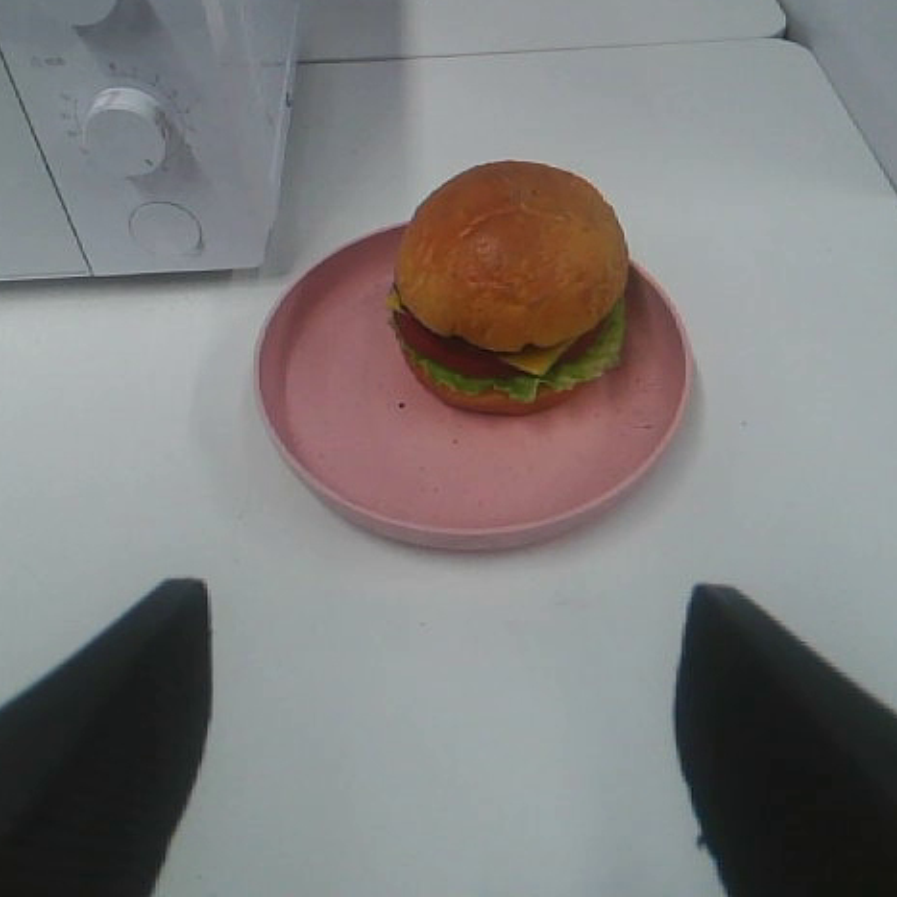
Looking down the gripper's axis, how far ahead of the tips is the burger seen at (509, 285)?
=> 28.0 centimetres in the pointing direction.
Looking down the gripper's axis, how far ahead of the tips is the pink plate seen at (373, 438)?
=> 31.1 centimetres in the pointing direction.
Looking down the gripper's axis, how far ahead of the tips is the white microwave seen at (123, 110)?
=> 33.4 centimetres in the pointing direction.
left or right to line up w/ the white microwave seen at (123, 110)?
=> left
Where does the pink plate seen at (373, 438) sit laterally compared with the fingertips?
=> I'd say 2.9 centimetres to the left.
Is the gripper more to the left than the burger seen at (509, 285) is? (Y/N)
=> Y
